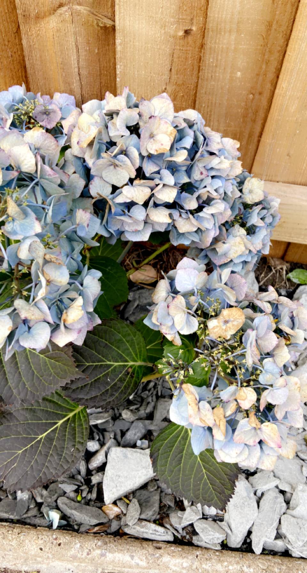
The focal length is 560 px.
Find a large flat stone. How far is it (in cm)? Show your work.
Pixel: (267, 518)
Edge pixels: (256, 552), (276, 490)
Span in the image = √((276 − 256)² + (552 − 490)²) = 65 px
Actual span ≈ 6.5 cm
Distance = focal length × actual span / span in the image = 560 × 6.5 / 65 = 56.0 cm
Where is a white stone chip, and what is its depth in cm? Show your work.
Pixel: (240, 513)
Edge pixels: (233, 546), (246, 479)
Span in the image = √((246 − 233)² + (546 − 479)²) = 68 px
Actual span ≈ 6.7 cm
Distance = focal length × actual span / span in the image = 560 × 6.7 / 68 = 55.2 cm
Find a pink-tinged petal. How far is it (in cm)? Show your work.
Pixel: (251, 348)
Edge pixels: (248, 328), (251, 366)
Span in the image = √((251 − 248)² + (366 − 328)²) = 38 px
Actual span ≈ 2.8 cm
Distance = focal length × actual span / span in the image = 560 × 2.8 / 38 = 41.3 cm
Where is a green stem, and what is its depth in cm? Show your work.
Pixel: (149, 258)
Edge pixels: (126, 275), (170, 243)
Span in the image = √((170 − 126)² + (275 − 243)²) = 54 px
Actual span ≈ 5.9 cm
Distance = focal length × actual span / span in the image = 560 × 5.9 / 54 = 61.2 cm
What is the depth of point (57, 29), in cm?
59.8
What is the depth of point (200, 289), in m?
0.47
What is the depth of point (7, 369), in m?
0.44
